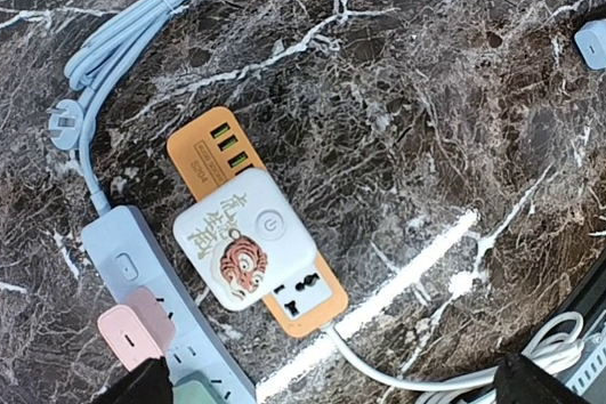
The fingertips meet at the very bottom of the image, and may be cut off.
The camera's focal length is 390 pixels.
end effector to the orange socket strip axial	0.163 m.
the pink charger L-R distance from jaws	Left 0.111 m.
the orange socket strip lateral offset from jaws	Left 0.078 m.
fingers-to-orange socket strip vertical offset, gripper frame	Up 0.005 m.
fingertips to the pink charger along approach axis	0.078 m.
